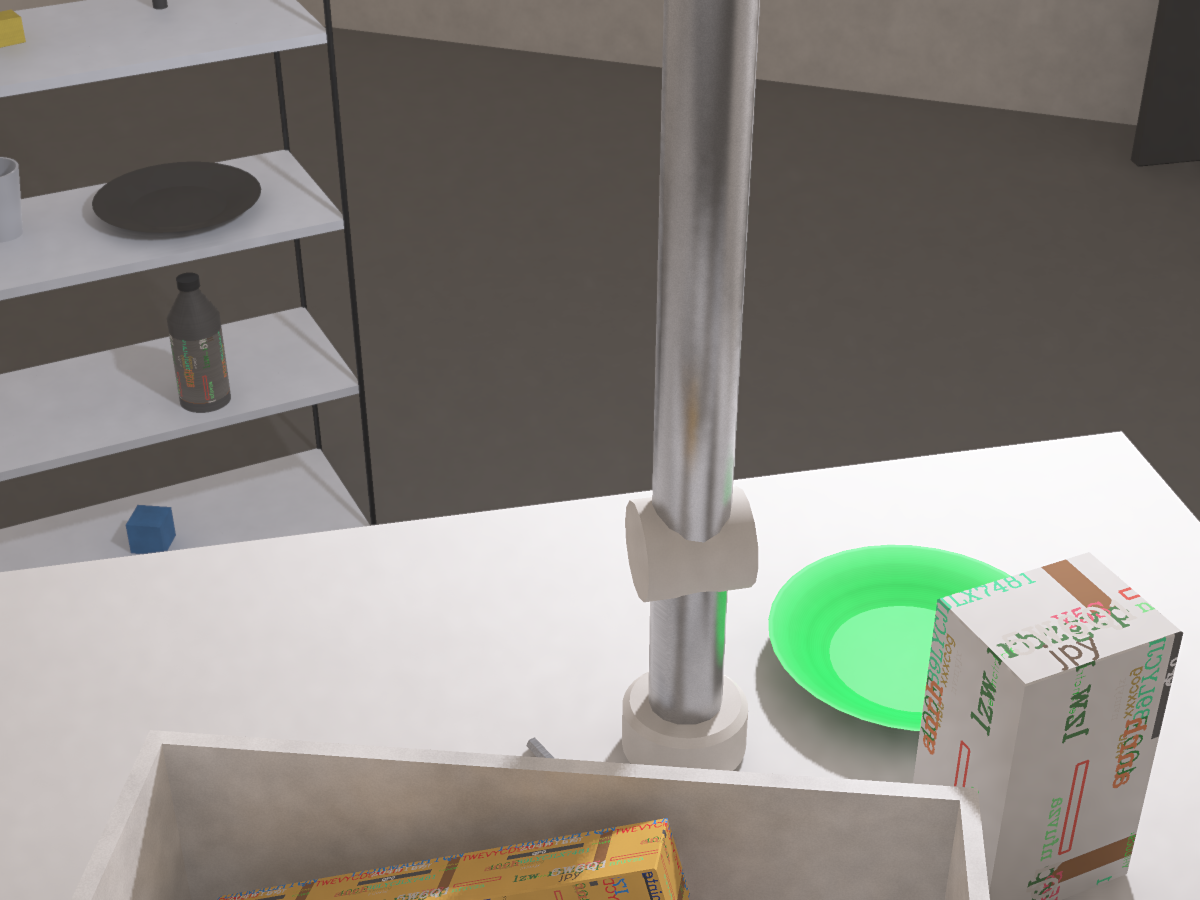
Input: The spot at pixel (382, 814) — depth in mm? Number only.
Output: 815
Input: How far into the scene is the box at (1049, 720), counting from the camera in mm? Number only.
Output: 797
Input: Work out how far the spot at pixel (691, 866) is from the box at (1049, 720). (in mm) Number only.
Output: 178
